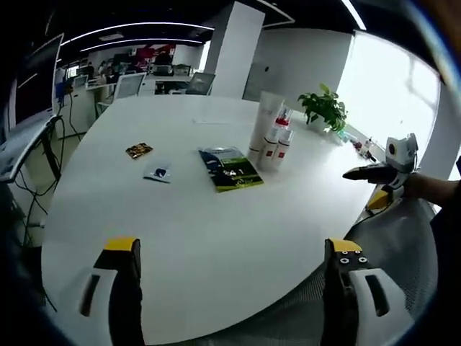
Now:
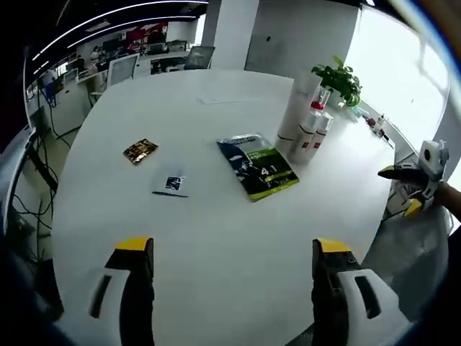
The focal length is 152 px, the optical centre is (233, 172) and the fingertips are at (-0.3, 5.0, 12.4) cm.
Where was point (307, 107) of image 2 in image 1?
[271, 122]
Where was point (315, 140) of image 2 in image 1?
[279, 150]
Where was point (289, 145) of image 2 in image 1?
[257, 155]
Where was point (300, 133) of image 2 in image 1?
[264, 144]
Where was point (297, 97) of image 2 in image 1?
[262, 115]
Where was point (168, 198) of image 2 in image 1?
[154, 183]
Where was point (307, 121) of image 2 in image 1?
[270, 133]
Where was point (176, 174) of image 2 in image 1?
[163, 167]
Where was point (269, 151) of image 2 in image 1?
[240, 159]
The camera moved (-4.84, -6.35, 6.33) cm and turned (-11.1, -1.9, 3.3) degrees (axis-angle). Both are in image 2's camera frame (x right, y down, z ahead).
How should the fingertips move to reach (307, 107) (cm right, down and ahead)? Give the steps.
Same point in image 1: (271, 122)
Lens distortion: too large to triangulate
Estimated depth ≈ 25.1 cm
Right of the camera ≈ 14.3 cm
Down from the camera ≈ -12.5 cm
Offset = (right, down, depth) - fingertips = (14.3, -12.5, 25.1) - (-0.3, 5.0, 12.4) = (14.6, -17.5, 12.7) cm
Would closing now pinch that exact spot? no
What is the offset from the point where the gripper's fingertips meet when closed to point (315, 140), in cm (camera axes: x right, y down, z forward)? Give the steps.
Same point in image 1: (279, 150)
Lens distortion: too large to triangulate
Estimated depth ≈ 27.5 cm
Right of the camera ≈ 16.7 cm
Down from the camera ≈ -6.5 cm
Offset = (right, down, depth) - fingertips = (16.7, -6.5, 27.5) - (-0.3, 5.0, 12.4) = (17.0, -11.5, 15.1) cm
Would closing now pinch that exact spot? no
